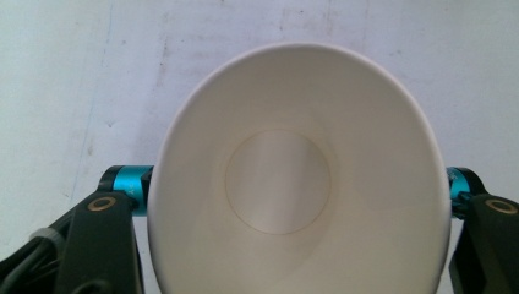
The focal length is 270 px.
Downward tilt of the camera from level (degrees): 83
